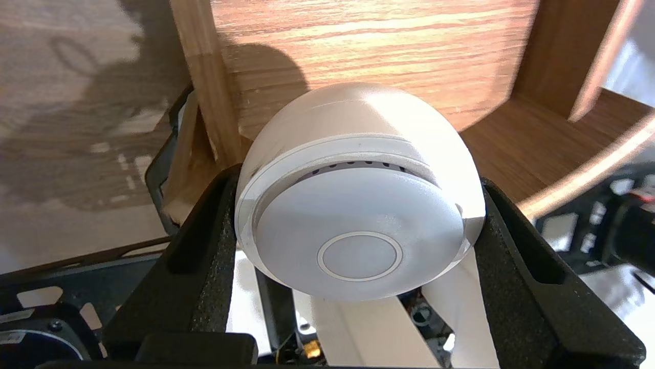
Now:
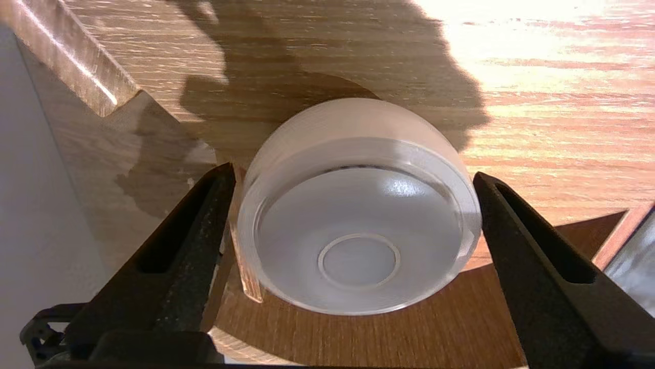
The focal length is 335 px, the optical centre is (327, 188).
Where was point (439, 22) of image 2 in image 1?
out of view
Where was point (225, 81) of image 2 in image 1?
out of view
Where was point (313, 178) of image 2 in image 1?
moved
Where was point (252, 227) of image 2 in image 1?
moved
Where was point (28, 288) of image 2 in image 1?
out of view
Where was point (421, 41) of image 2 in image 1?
out of view
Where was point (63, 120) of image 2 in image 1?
out of view
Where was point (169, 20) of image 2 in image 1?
out of view
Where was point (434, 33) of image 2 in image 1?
out of view
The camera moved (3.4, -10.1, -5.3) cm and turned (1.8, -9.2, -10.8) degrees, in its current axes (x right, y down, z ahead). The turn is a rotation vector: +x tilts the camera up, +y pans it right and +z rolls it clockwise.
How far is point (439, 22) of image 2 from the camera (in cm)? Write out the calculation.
In image 1: out of view, so can't triangulate
Estimated depth ≈ 12.3 cm
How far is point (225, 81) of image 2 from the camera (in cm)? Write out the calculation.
In image 1: out of view, so can't triangulate
Estimated depth ≈ 13.7 cm
